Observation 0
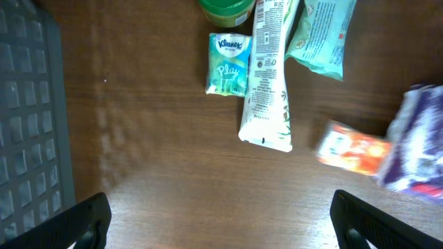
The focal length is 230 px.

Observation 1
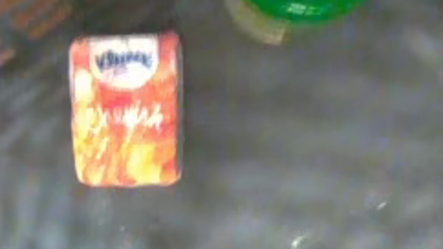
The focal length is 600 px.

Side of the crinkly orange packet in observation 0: right.
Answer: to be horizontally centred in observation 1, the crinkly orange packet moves right.
